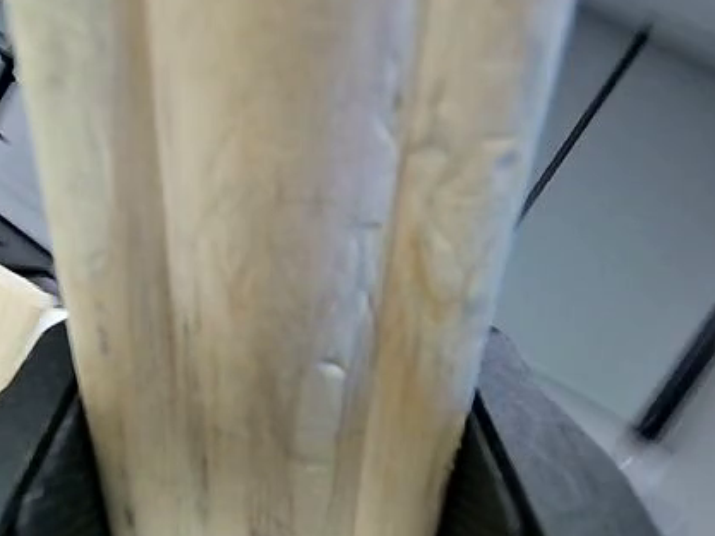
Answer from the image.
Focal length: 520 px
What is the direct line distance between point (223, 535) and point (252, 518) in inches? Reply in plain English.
Roughly 0.2 inches in a straight line.
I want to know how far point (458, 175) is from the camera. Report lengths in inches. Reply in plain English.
Roughly 2.0 inches from the viewpoint.
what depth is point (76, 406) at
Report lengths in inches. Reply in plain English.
About 2.3 inches.
